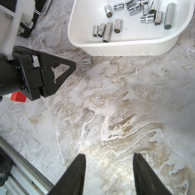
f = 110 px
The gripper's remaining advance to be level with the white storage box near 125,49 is 17 cm.
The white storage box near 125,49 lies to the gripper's right.
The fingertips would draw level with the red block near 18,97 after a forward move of 25 cm.
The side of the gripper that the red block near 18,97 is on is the left.
